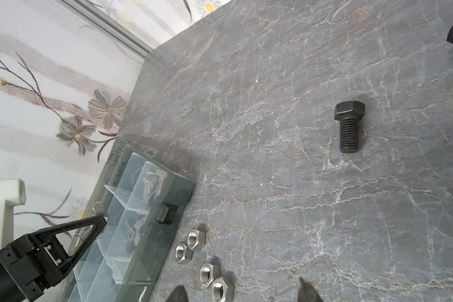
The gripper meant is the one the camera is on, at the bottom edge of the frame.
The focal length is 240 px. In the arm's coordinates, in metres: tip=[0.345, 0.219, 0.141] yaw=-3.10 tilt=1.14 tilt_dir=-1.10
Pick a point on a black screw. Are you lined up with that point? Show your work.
Black screw: at (350, 110)
Where the gripper would land if lowered vertically: (357, 300)
Error right in the image ≈ 0.034 m, ignoring height (the point only appears left of the landing spot because of the viewpoint)
Error up in the image ≈ 0.134 m
Image right, in the arm's axes = (cos(yaw), sin(yaw)) = (cos(-3.10), sin(-3.10)) = (-0.999, -0.042)
Image up, in the arm's axes = (-sin(yaw), cos(yaw)) = (0.042, -0.999)
Move = error right × image right + error up × image up = 0.034 × (-0.999, -0.042) + 0.134 × (0.042, -0.999) = (-0.028, -0.135) m
Target = tip + move = (0.345, 0.219) + (-0.028, -0.135) = (0.317, 0.084) m
Length of the move = √((-0.028)² + (-0.135)²) = 0.138 m
Lined up (within 0.02 m)? 0.138 ≥ 0.02, so no
